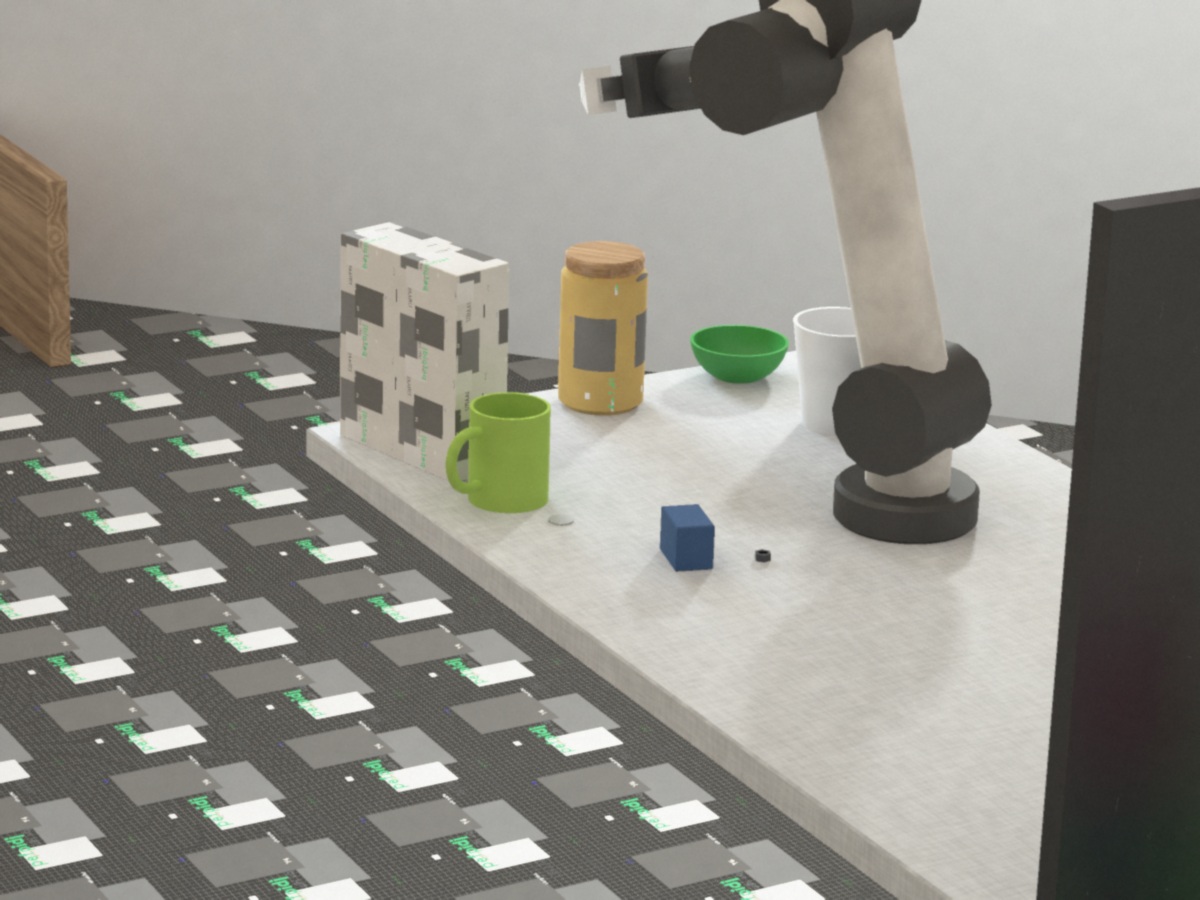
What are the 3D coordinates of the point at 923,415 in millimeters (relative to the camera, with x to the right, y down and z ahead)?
(274, -29, 2972)

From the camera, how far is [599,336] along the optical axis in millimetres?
3273

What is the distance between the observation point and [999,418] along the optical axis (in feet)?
19.75

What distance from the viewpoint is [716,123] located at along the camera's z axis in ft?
9.64

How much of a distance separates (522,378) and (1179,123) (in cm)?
122.2

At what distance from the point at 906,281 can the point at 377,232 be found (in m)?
0.50

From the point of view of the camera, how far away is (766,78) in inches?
113.97

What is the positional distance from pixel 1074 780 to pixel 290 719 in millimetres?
2639

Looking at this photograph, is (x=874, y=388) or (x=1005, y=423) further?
(x=1005, y=423)

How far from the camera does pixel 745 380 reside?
3.39 m

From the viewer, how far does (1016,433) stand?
19.524 feet

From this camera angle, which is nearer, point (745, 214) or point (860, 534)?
point (860, 534)

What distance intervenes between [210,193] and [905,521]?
11.485ft

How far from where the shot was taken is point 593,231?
20.144 ft

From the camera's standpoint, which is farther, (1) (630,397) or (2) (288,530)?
(2) (288,530)

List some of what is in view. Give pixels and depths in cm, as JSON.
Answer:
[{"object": "mug", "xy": [505, 453], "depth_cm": 304.3}, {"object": "block", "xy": [687, 537], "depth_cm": 293.8}]

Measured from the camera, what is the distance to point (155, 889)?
14.139 ft

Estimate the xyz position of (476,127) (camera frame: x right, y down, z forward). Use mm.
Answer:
(-216, -565, 6140)
